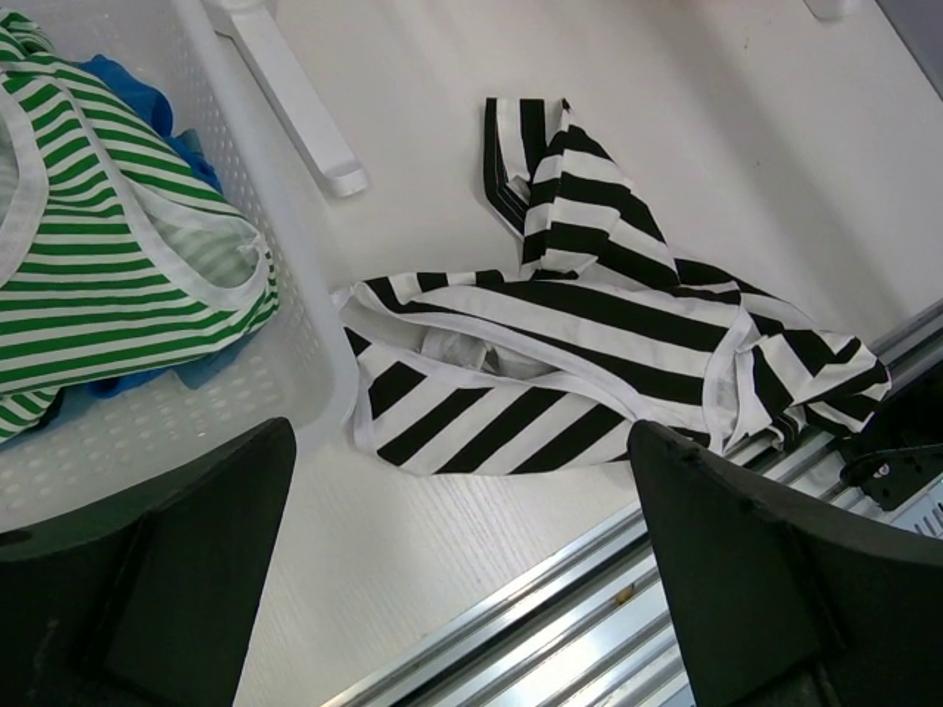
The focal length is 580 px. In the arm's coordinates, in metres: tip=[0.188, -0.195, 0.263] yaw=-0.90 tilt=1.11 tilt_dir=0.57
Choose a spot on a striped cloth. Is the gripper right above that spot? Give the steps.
Striped cloth: at (133, 271)
Where the gripper would land: (394, 470)
Gap right in the picture ≈ -0.141 m
Gap up in the picture ≈ 0.089 m
Picture right, in the arm's axes = (cos(yaw), sin(yaw)) = (cos(-0.90), sin(-0.90)) = (0.622, -0.783)
Picture up, in the arm's axes = (-sin(yaw), cos(yaw)) = (0.783, 0.622)
Move = gap right × picture right + gap up × picture up = -0.141 × (0.622, -0.783) + 0.089 × (0.783, 0.622) = (-0.018, 0.166) m
New position = tip + move = (0.188, -0.195) + (-0.018, 0.166) = (0.170, -0.029) m
Length of the move = √((-0.018)² + 0.166²) = 0.167 m
Lined up (within 0.02 m)? 0.167 ≥ 0.02, so no
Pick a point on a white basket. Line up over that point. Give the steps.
White basket: at (296, 371)
Where the gripper would land: (394, 470)
Gap right in the picture ≈ -0.067 m
Gap up in the picture ≈ 0.061 m
Picture right, in the arm's axes = (cos(yaw), sin(yaw)) = (cos(-0.90), sin(-0.90)) = (0.622, -0.783)
Picture up, in the arm's axes = (-sin(yaw), cos(yaw)) = (0.783, 0.622)
Move = gap right × picture right + gap up × picture up = -0.067 × (0.622, -0.783) + 0.061 × (0.783, 0.622) = (0.006, 0.090) m
New position = tip + move = (0.188, -0.195) + (0.006, 0.090) = (0.194, -0.105) m
Length of the move = √(0.006² + 0.090²) = 0.090 m
Lined up already (within 0.02 m)? 0.090 ≥ 0.02, so no
